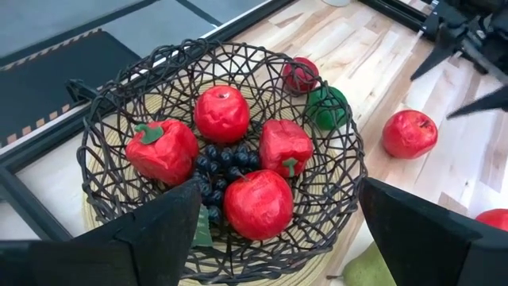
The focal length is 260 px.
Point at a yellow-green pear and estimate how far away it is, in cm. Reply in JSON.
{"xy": [366, 272], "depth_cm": 30.0}
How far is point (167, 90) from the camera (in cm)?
37.9
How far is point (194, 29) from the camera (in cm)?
180.9
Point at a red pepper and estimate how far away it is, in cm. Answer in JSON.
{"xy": [284, 141], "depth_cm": 33.3}
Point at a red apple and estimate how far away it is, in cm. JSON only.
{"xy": [409, 130], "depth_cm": 40.1}
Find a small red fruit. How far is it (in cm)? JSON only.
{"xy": [221, 110], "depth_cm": 34.0}
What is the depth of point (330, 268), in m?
0.331
